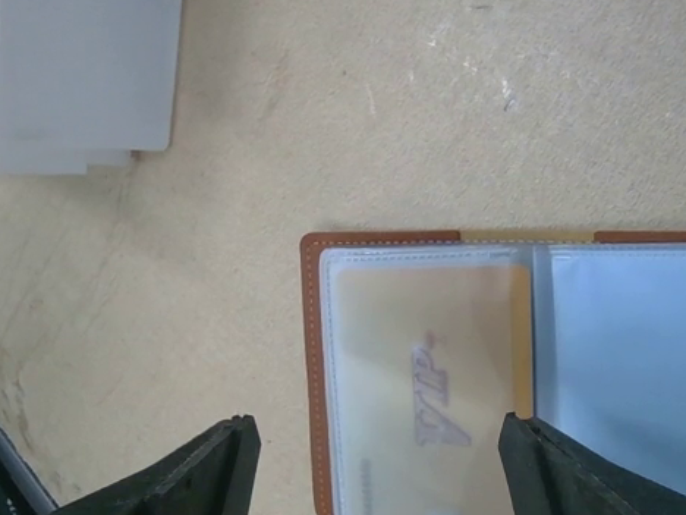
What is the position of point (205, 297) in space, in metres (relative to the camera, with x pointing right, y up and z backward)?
(-0.056, -0.016, -0.265)

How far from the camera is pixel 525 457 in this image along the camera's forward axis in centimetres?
12.1

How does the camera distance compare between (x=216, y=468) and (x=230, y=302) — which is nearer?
(x=216, y=468)

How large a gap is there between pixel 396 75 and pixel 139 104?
107 mm

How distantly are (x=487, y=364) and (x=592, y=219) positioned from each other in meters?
0.049

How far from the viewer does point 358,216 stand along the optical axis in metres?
0.216

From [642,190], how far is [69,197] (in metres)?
0.261

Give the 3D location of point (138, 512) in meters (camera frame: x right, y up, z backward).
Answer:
(-0.026, -0.032, -0.080)

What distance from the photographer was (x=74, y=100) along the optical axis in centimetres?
22.7

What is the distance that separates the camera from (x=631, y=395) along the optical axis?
15.3cm

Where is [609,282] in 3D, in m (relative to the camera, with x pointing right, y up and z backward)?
(0.067, -0.006, -0.154)

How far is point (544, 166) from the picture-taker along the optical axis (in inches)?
6.94

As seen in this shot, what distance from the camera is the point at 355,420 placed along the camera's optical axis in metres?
0.183

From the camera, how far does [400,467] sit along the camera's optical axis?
0.589 ft

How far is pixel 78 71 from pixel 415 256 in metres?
0.135

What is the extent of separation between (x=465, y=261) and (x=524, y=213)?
0.083 ft

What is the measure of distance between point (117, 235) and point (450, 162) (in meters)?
0.171

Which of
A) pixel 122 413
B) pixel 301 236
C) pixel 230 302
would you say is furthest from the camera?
pixel 122 413

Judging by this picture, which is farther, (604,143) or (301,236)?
(301,236)

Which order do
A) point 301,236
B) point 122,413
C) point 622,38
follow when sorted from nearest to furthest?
1. point 622,38
2. point 301,236
3. point 122,413

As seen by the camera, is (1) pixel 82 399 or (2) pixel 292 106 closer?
(2) pixel 292 106

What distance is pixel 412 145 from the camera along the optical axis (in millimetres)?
201

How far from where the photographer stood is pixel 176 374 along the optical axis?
28.1cm
